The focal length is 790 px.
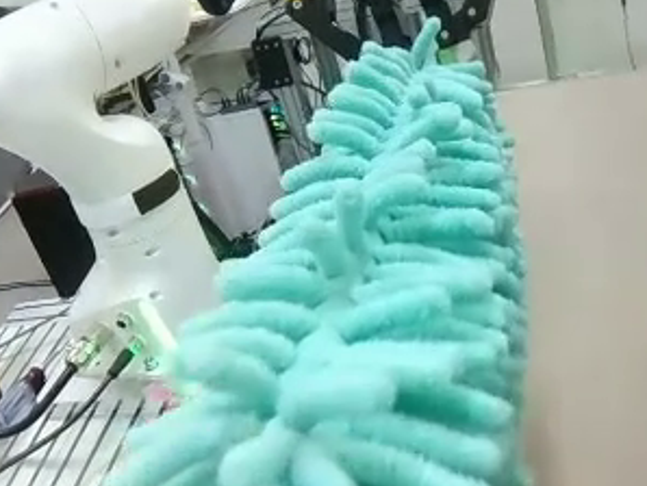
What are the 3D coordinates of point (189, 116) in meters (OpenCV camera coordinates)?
(-0.421, -0.390, 2.392)

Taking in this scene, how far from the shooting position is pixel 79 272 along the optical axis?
236.7cm

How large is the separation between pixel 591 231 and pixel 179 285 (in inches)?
16.61

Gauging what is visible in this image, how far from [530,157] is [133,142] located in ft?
1.25

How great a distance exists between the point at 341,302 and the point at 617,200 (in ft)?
1.63

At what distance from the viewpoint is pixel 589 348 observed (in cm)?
47.0

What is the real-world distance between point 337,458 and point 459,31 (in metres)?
0.32

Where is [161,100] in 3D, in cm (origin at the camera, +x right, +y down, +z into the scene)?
(-55.8, -47.7, 260.1)

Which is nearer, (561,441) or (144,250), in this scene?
(561,441)

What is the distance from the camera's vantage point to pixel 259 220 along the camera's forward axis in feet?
8.44

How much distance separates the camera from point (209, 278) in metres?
0.83

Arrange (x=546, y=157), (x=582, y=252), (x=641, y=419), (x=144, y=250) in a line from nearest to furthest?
1. (x=641, y=419)
2. (x=582, y=252)
3. (x=546, y=157)
4. (x=144, y=250)

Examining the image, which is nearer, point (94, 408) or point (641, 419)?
point (641, 419)

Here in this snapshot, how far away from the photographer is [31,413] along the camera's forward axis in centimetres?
77.2

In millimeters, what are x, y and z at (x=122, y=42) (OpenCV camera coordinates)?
(-193, -186, 708)

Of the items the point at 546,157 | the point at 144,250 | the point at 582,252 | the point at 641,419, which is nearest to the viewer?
the point at 641,419

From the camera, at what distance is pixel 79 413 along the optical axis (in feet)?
2.59

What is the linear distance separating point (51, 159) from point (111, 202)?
75mm

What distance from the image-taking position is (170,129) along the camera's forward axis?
2454 millimetres

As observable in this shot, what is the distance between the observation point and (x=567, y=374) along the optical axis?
456 millimetres

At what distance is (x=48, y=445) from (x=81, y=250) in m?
1.61

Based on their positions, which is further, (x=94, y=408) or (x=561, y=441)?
(x=94, y=408)

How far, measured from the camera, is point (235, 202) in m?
2.55
